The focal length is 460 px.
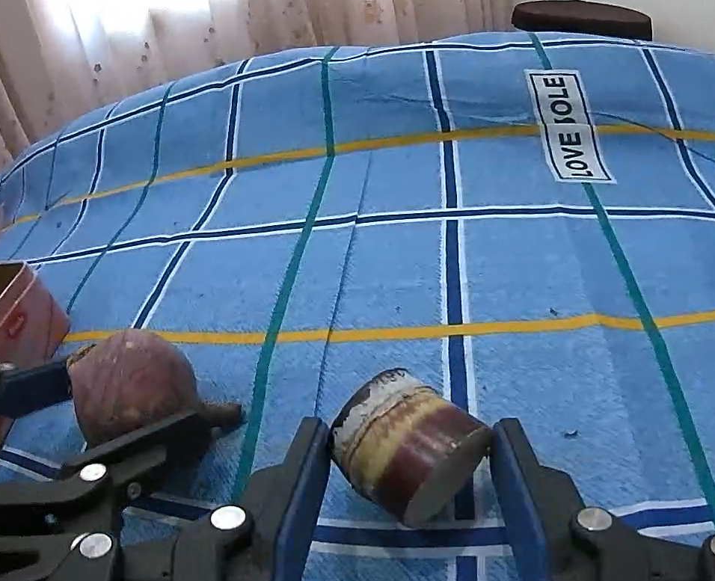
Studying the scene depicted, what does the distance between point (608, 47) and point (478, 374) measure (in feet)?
0.84

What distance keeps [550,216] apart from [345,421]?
0.15m

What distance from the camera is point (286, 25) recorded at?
118.8 cm

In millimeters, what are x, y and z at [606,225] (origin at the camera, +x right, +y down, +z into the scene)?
(119, -33, 196)

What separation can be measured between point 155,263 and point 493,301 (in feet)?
0.63

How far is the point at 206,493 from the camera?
14.1 cm

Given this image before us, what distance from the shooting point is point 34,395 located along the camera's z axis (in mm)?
147

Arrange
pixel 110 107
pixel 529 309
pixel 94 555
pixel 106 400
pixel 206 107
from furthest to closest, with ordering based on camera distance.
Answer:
1. pixel 110 107
2. pixel 206 107
3. pixel 529 309
4. pixel 106 400
5. pixel 94 555

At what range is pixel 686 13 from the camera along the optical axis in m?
1.41

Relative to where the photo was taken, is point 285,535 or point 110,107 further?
point 110,107

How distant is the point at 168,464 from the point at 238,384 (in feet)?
0.18

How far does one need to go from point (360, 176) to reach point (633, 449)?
0.21m

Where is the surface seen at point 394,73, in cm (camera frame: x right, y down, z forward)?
(2.2, -14.6, 28.3)

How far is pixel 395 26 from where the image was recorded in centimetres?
151.2

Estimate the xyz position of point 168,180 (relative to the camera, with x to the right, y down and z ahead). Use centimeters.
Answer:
(-14.9, -8.6, 33.1)

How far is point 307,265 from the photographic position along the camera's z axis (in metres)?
0.22

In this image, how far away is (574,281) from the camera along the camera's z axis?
0.17m

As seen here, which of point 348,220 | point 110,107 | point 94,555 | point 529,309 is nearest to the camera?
point 94,555

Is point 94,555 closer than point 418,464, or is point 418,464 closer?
point 94,555

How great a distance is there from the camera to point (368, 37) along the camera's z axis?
1.45 metres

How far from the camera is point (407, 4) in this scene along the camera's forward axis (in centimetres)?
152.0

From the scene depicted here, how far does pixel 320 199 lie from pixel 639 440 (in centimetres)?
20.4

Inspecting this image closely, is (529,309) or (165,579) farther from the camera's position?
(529,309)
